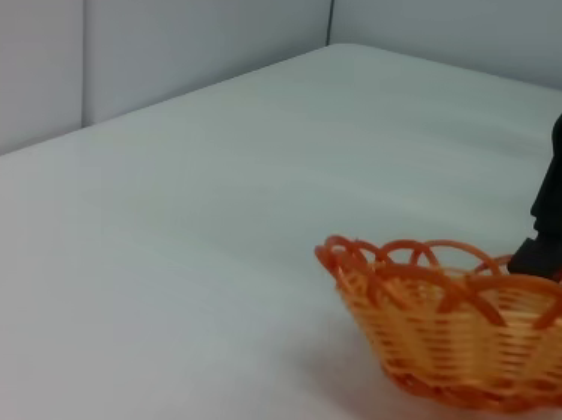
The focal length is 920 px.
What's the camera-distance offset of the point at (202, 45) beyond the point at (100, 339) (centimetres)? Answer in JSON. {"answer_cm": 31.3}
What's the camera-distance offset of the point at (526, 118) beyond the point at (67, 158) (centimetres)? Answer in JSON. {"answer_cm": 17.3}
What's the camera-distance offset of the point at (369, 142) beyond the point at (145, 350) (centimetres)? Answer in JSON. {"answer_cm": 25.9}
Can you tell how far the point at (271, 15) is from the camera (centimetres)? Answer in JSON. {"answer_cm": 78.9}
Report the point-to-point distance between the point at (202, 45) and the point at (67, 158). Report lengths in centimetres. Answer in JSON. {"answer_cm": 18.4}
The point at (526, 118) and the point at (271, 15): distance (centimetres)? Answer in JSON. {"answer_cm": 23.1}
